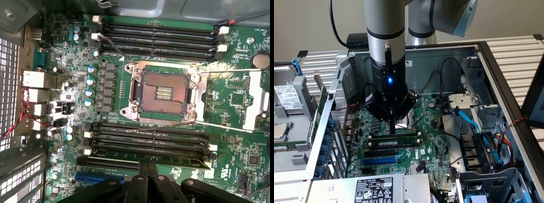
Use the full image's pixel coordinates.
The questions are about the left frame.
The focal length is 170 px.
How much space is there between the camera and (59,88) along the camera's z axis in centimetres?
21.4

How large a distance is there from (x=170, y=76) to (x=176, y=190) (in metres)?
0.144

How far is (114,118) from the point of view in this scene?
212 millimetres

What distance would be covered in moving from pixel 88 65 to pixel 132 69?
0.056 m

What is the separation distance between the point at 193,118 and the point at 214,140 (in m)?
0.033

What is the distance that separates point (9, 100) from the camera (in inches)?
6.77

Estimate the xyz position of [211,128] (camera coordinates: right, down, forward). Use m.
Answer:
(0.096, 0.031, 0.208)

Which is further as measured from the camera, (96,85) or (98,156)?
(96,85)

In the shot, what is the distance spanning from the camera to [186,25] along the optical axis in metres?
0.203

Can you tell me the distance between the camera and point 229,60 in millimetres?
204

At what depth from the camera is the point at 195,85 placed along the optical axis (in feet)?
0.670

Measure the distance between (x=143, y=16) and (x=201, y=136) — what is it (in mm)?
165

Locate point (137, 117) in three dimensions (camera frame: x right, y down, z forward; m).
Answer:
(0.004, 0.017, 0.210)

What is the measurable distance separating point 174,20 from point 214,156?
6.74 inches

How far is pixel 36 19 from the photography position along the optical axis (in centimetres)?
20.0

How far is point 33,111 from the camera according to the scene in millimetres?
200

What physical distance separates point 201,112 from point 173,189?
12.6cm

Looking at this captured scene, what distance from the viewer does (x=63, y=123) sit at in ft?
0.705

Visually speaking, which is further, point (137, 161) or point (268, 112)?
point (268, 112)

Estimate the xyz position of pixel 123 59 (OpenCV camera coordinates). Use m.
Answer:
(-0.014, -0.055, 0.209)
